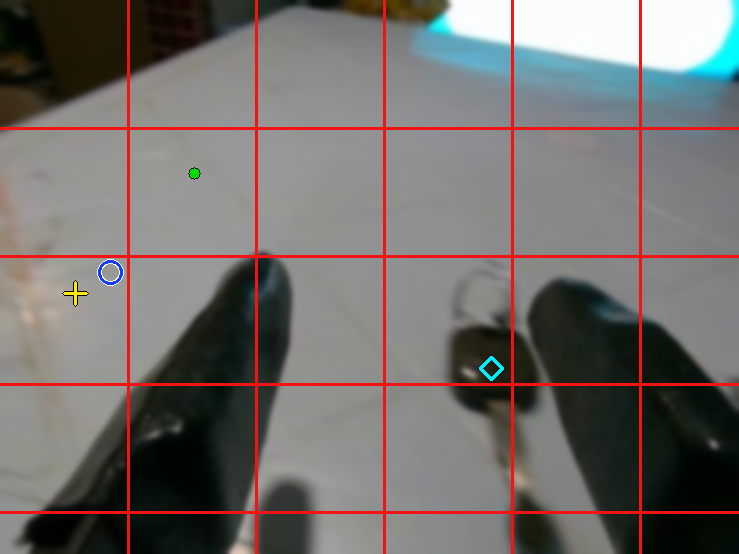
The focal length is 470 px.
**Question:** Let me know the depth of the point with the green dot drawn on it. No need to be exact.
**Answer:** That's 13 in.

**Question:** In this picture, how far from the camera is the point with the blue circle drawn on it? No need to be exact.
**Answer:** 9 in, roughly.

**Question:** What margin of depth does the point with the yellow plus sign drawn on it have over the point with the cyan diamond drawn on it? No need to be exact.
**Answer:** The point with the yellow plus sign drawn on it sits 1 in further back.

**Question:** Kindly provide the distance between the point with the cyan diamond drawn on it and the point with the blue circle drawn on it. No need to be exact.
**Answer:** Roughly 7 in.

